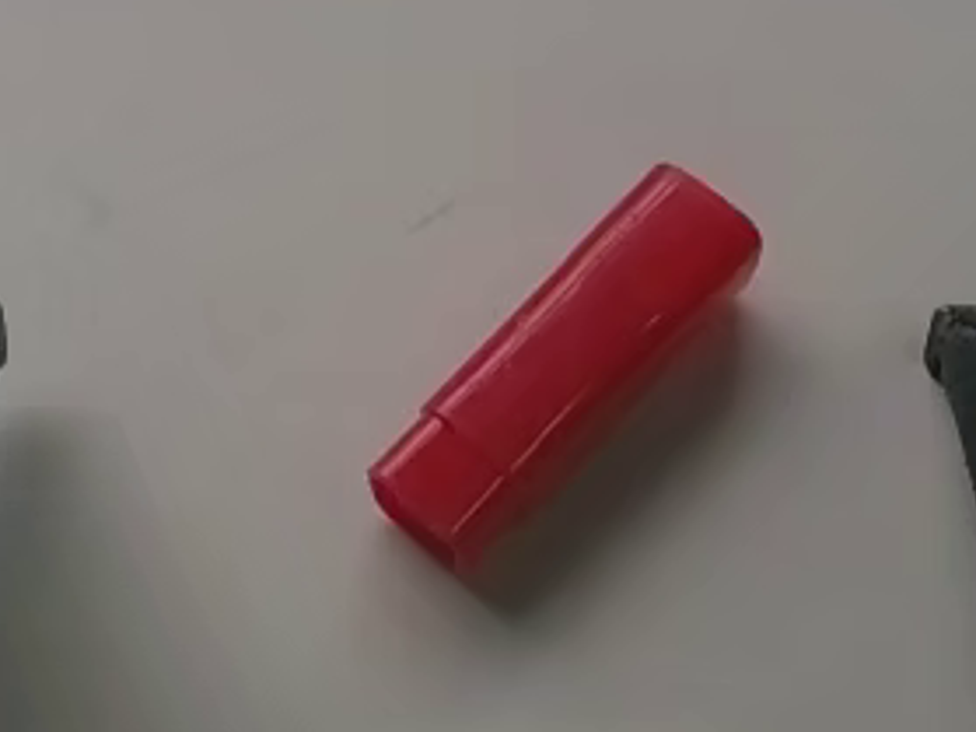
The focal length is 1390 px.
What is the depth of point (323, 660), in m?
0.097
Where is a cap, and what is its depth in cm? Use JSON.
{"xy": [564, 358], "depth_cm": 9.7}
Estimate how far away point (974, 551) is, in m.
0.098
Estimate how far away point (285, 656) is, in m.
0.098
